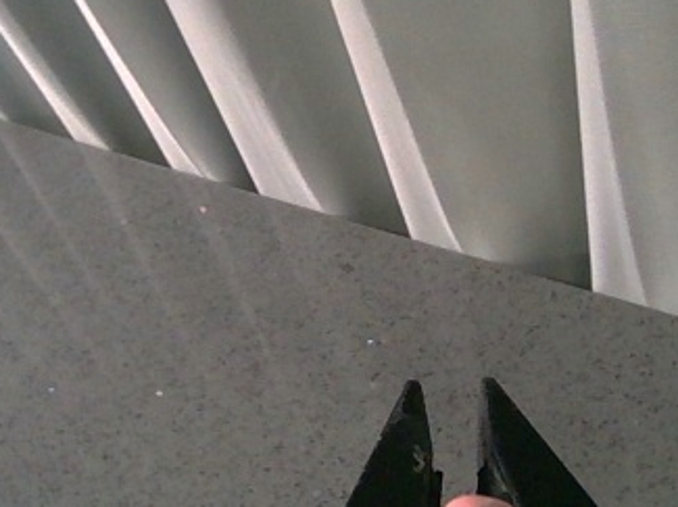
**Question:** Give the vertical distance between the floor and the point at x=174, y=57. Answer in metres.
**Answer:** About 0.12m

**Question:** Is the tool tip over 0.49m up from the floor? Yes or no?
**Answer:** No

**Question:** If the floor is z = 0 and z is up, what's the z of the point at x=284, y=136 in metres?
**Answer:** About 0.08m

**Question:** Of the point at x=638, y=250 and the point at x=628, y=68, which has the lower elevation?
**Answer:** The point at x=638, y=250

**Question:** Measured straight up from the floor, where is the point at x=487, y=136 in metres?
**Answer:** About 0.10m

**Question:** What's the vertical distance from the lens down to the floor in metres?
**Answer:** About 0.39m

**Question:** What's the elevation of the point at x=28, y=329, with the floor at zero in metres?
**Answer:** About 0.00m

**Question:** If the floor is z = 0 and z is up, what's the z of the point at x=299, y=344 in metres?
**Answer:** About 0.00m

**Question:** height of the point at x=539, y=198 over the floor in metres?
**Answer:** About 0.05m

